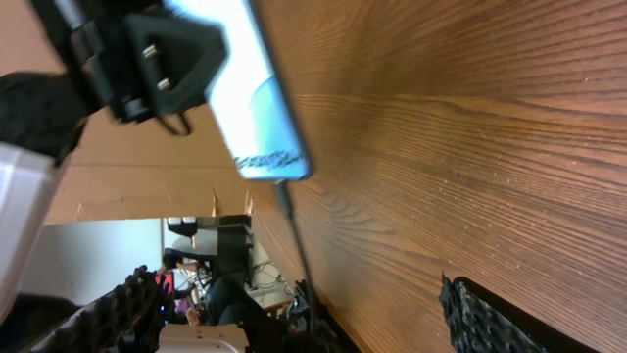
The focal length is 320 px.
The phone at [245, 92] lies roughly 0.12 metres from the fingertips.
